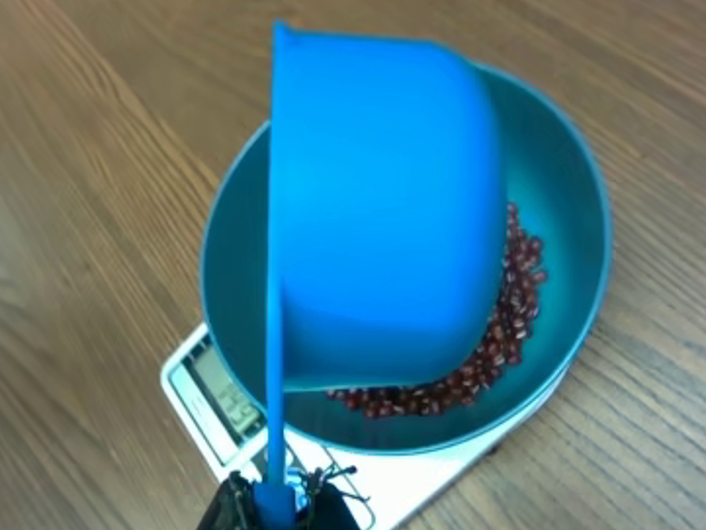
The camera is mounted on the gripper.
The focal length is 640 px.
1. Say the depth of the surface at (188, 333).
about 39.1 cm
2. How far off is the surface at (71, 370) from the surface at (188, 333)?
about 9.2 cm
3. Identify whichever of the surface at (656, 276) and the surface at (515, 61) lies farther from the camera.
the surface at (515, 61)
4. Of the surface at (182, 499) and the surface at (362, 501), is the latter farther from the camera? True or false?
false
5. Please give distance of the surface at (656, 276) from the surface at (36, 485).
about 38.3 cm
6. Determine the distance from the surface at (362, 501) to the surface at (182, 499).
about 11.7 cm
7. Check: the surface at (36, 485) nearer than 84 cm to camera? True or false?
true
